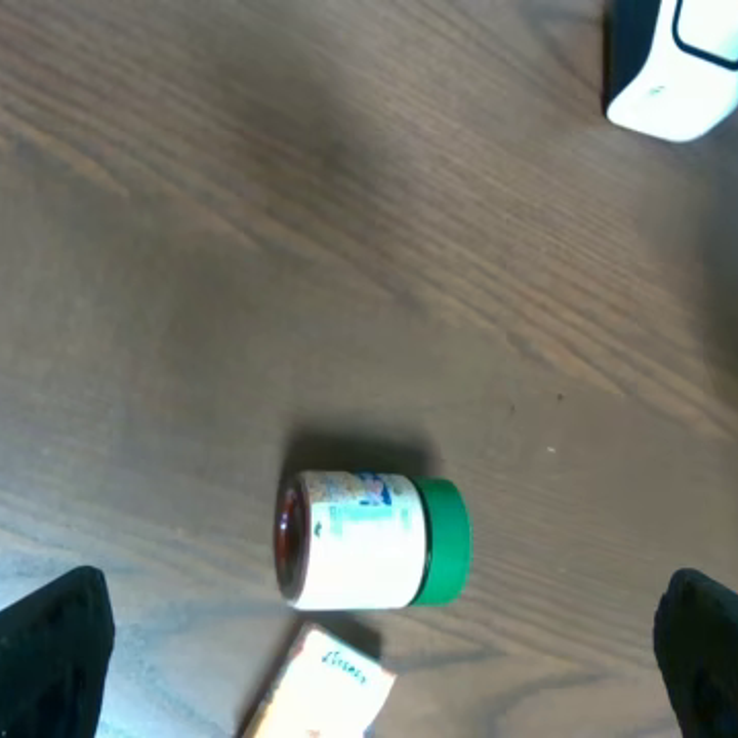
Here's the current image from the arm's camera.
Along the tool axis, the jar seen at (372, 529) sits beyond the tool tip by 173 millimeters.
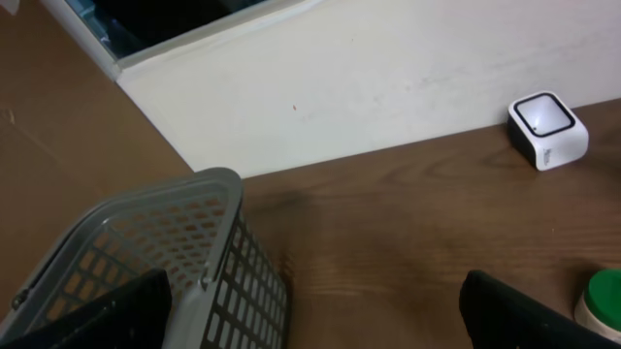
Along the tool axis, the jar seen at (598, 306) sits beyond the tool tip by 170 millimeters.
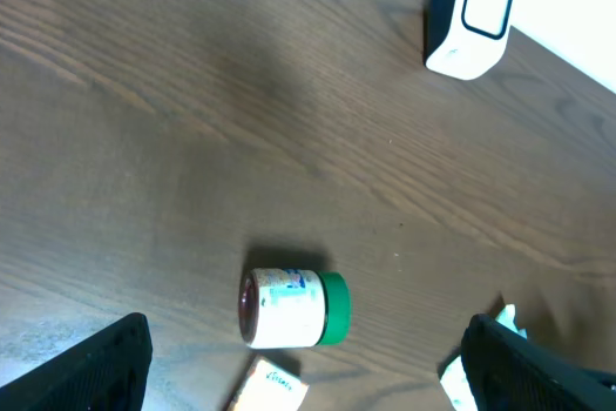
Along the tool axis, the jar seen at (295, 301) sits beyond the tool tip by 172 millimeters.
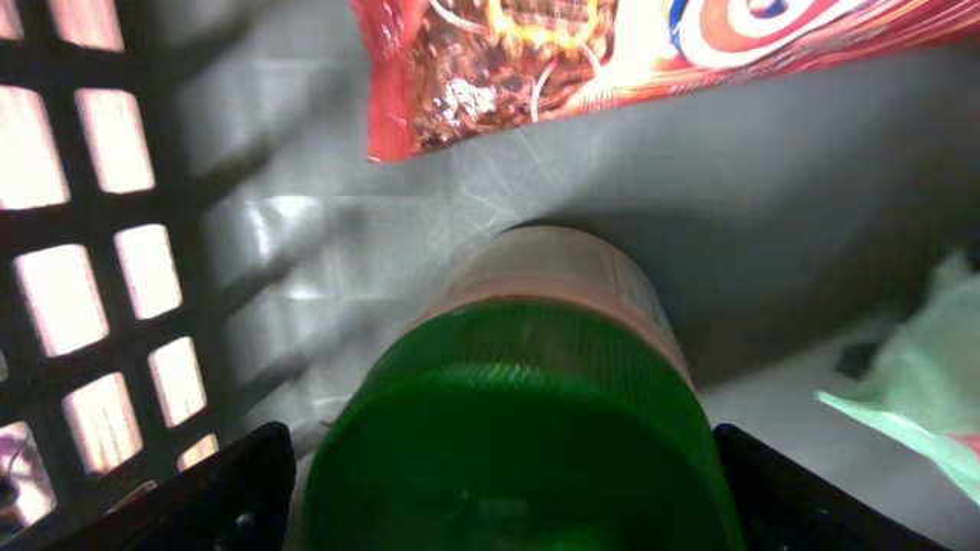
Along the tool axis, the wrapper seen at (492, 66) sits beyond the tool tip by 57 millimeters.
